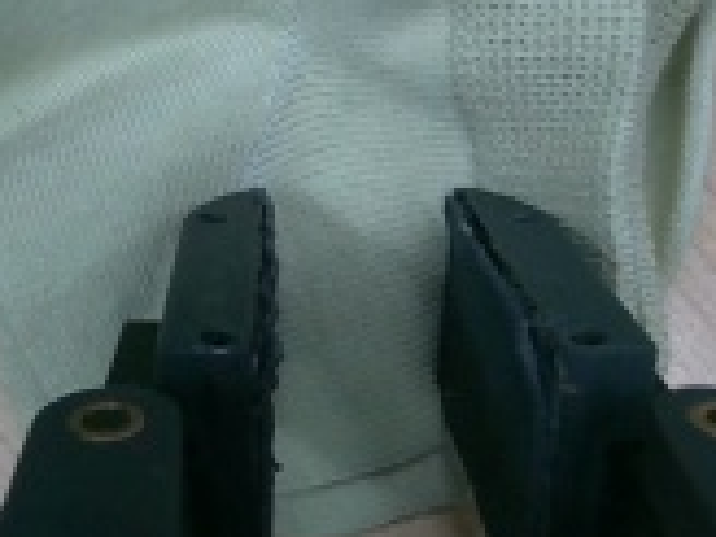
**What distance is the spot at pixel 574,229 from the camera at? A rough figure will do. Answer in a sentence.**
From where the picture was taken, the spot at pixel 574,229 is about 9cm away.

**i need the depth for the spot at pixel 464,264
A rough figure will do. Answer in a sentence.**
Along the camera's viewing axis, the spot at pixel 464,264 is 8cm out.

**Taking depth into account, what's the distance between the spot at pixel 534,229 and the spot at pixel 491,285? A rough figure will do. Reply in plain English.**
Straight-line distance, the spot at pixel 534,229 to the spot at pixel 491,285: 1cm.

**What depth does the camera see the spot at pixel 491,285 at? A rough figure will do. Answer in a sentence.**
From the lens, the spot at pixel 491,285 is about 8cm away.

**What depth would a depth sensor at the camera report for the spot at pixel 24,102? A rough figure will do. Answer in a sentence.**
In camera coordinates, the spot at pixel 24,102 has a depth of 10cm.

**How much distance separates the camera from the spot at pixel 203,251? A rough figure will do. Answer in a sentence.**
The spot at pixel 203,251 has a depth from the camera of 8cm.

